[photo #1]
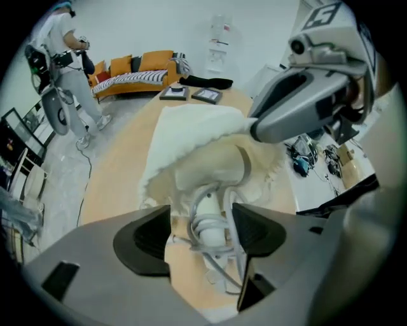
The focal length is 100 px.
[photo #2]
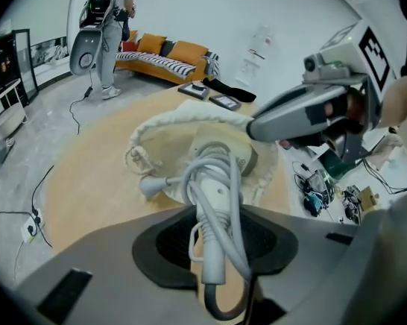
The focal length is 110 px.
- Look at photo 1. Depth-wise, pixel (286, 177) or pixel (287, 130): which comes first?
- Pixel (287, 130), I think.
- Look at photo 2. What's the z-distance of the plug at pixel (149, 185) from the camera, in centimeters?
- It's roughly 13.5 cm from the lens.
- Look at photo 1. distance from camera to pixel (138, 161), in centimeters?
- That's 18.4 cm.
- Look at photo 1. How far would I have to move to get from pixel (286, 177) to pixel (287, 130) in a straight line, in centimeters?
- Straight line: 24.5 cm.
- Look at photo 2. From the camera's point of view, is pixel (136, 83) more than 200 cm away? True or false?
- false
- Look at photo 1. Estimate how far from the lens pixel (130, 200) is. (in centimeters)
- The depth is 14.0 cm.
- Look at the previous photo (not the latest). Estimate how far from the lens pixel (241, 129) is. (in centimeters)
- About 8.8 cm.
